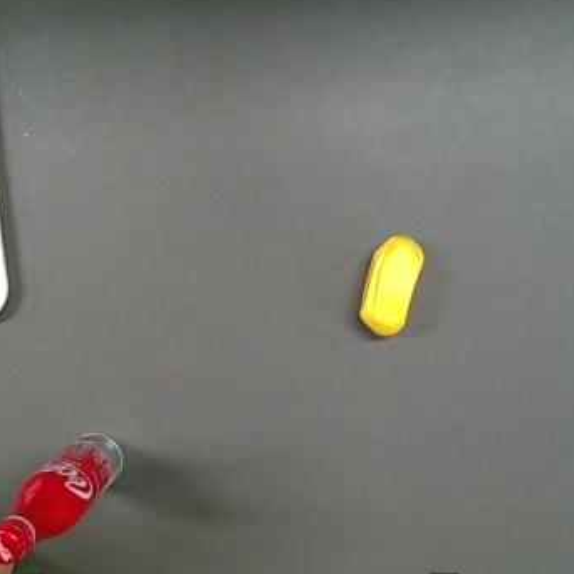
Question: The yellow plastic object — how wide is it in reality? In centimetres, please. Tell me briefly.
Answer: About 3.8 cm across.

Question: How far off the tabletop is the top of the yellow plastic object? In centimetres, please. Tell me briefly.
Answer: Its top is 4.8 cm up.

